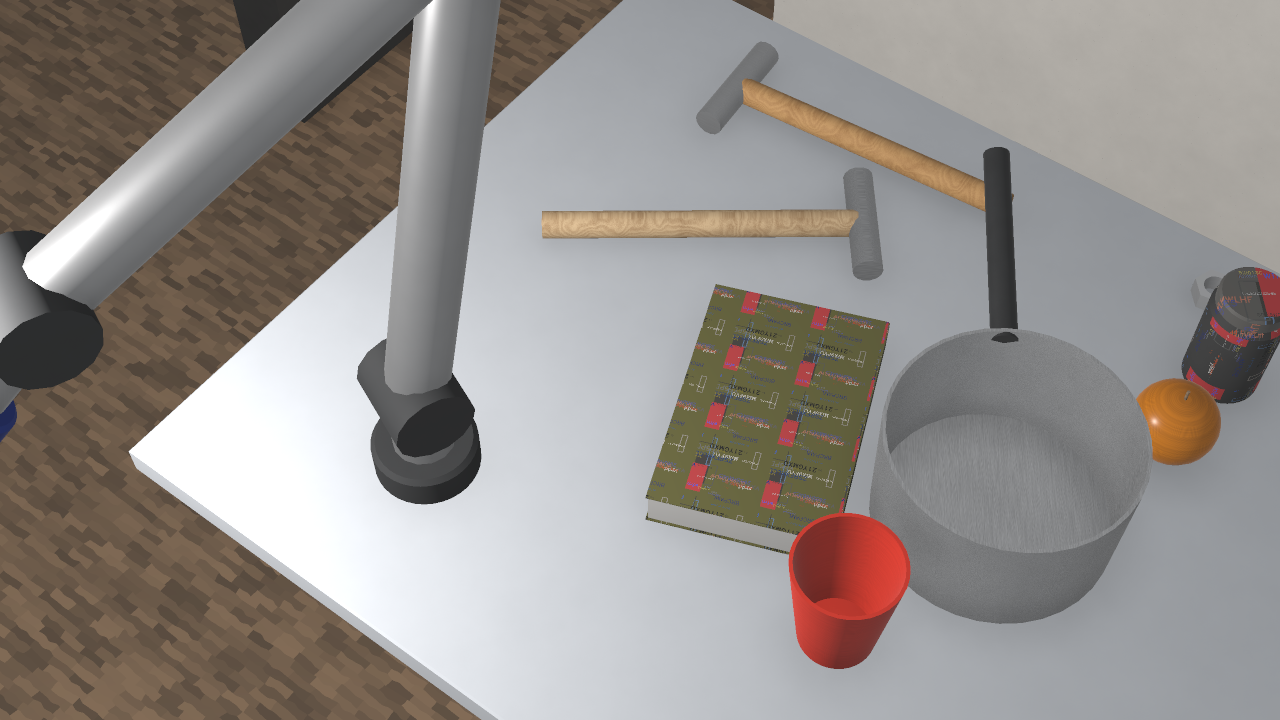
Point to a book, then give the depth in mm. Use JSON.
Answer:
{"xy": [767, 419], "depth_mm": 1367}

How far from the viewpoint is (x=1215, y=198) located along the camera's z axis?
5.984 feet

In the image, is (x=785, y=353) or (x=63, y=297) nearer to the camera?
(x=63, y=297)

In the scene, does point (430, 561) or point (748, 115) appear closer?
point (430, 561)

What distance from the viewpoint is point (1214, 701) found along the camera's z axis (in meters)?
1.259

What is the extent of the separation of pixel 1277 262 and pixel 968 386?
636mm

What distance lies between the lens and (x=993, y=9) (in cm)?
183.9

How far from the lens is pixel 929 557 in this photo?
126.0 centimetres

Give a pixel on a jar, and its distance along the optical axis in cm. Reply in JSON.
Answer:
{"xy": [1235, 335], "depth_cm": 134.0}

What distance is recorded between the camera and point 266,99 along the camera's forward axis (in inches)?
38.59

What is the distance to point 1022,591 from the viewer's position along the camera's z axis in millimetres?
1252

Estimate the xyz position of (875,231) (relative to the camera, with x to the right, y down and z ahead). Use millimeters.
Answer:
(208, -113, 1496)

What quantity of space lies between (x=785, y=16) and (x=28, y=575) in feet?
4.036

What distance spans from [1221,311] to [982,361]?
0.631ft

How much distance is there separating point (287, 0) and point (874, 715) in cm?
167.0

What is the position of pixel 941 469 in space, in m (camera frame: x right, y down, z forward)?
(0.245, 0.089, 1.374)

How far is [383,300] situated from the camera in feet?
4.861

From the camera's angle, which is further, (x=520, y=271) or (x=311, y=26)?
(x=520, y=271)

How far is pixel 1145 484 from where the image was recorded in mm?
1235
